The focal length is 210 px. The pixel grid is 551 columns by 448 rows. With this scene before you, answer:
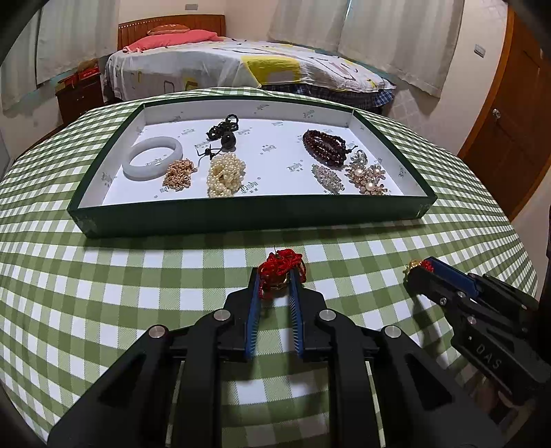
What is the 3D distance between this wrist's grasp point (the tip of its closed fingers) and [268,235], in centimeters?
3.6

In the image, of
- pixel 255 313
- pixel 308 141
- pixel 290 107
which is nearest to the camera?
pixel 255 313

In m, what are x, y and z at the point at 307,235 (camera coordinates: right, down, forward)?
(0.024, 0.010, 0.160)

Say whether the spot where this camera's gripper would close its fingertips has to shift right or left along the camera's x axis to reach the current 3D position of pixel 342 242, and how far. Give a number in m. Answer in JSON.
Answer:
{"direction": "right", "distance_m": 0.053}

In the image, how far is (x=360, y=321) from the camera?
0.120 meters

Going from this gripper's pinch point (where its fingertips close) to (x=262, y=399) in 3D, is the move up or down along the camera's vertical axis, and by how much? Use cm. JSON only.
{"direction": "down", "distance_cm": 5.9}

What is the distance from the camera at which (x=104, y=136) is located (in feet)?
0.722

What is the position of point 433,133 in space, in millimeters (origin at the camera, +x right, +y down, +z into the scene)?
(1216, -689, 1196)

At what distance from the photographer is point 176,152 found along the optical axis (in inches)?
7.37

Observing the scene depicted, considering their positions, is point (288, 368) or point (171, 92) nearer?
point (288, 368)

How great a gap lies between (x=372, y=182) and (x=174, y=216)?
18.5cm

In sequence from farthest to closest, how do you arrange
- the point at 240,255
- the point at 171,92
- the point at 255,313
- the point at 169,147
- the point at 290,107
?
the point at 171,92 > the point at 290,107 > the point at 169,147 > the point at 240,255 > the point at 255,313

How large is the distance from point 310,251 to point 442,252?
0.153 metres

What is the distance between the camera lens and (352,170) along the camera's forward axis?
0.708 ft

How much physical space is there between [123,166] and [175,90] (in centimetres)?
63.3

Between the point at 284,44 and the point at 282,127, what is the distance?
1895 millimetres

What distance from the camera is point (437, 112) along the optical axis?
108.1 centimetres

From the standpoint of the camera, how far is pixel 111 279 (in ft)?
0.357

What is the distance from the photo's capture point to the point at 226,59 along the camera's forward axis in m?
0.416

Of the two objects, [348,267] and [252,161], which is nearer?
[348,267]

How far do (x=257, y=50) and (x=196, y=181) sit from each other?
762 mm

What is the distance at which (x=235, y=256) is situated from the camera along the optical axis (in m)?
0.139

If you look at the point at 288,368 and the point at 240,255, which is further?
the point at 240,255

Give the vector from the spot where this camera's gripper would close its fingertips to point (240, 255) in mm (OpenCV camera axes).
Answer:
(-24, -13, 9)

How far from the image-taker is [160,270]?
0.400ft

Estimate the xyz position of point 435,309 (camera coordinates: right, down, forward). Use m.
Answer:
(0.134, 0.073, 0.129)

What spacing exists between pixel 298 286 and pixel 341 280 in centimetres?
5.4
